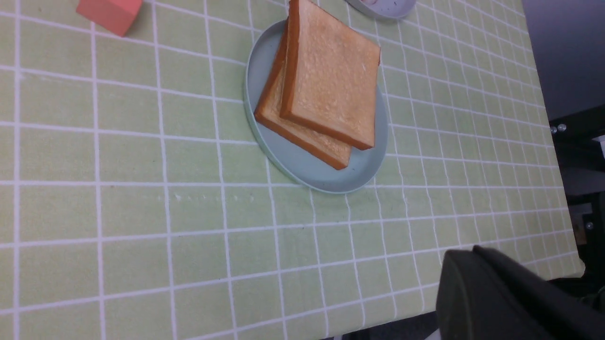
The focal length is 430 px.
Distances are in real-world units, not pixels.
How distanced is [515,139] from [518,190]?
93mm

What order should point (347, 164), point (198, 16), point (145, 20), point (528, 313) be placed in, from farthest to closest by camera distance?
point (347, 164)
point (198, 16)
point (145, 20)
point (528, 313)

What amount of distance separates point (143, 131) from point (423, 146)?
36.2 centimetres

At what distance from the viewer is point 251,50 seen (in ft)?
1.288

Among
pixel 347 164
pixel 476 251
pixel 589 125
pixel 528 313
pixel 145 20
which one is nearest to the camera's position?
pixel 528 313

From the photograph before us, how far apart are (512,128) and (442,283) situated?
2.318ft

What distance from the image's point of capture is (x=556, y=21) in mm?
1063

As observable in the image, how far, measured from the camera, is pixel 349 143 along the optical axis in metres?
0.428

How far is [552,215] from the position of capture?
2.480 ft

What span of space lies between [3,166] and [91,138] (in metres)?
0.057

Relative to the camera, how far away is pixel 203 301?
1.086ft

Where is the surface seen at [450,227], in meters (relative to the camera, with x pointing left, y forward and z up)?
(-0.190, 0.558, -0.068)

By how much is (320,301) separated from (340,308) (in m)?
0.026

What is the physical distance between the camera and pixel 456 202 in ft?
1.900

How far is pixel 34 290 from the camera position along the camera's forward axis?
266 mm

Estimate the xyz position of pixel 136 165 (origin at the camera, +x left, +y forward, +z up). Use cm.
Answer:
(12.7, 32.4, 0.8)

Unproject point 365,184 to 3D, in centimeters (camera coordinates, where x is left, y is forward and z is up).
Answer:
(-6.3, 44.5, -1.0)

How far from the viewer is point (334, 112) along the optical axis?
0.405 m

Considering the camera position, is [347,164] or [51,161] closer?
[51,161]

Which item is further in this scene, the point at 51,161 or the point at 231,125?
the point at 231,125

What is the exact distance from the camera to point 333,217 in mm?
435

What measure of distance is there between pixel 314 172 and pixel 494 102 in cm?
43.5

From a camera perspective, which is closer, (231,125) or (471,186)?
(231,125)
